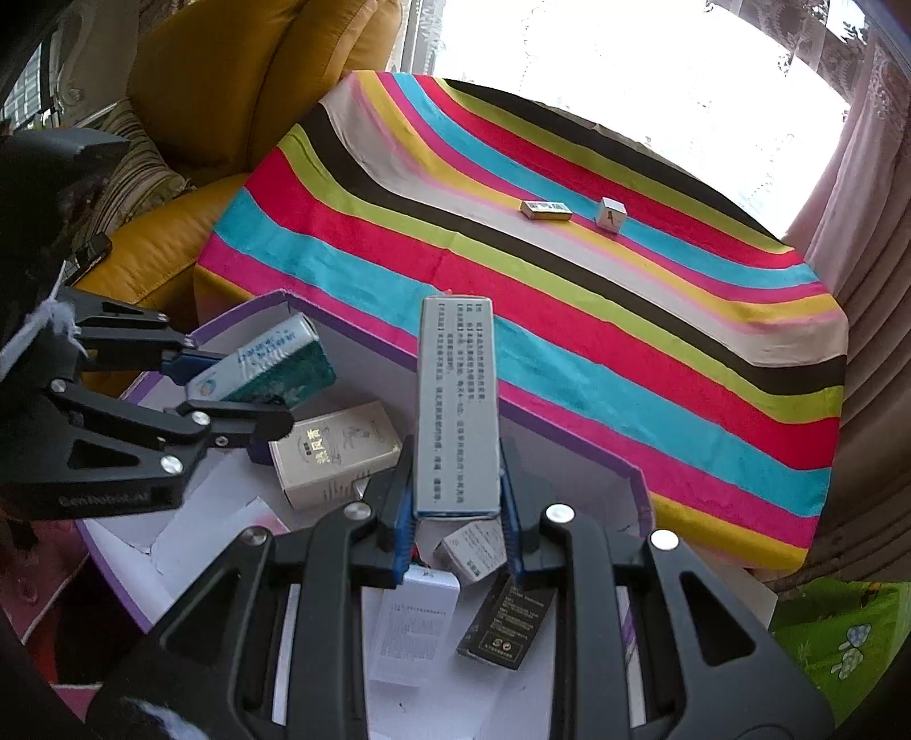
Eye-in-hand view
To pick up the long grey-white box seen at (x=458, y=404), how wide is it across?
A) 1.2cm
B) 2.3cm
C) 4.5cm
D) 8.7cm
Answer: B
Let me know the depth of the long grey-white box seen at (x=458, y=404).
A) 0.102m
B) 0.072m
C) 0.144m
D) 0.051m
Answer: A
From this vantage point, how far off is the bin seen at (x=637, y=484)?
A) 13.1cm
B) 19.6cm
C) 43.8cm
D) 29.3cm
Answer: B
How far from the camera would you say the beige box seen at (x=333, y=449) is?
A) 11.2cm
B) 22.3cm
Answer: B
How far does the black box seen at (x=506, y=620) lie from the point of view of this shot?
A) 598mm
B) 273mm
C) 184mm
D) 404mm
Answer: C
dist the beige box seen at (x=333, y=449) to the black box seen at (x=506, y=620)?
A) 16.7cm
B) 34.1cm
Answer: A
